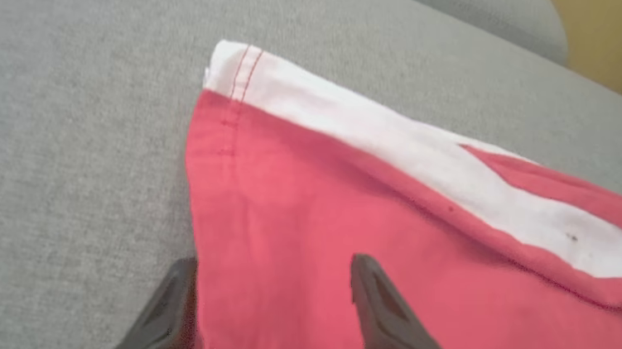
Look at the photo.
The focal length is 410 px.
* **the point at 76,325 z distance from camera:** 106 millimeters
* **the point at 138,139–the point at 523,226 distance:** 159 millimeters
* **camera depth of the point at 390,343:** 78 millimeters
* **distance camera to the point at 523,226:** 175 millimeters
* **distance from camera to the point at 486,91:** 284 millimeters
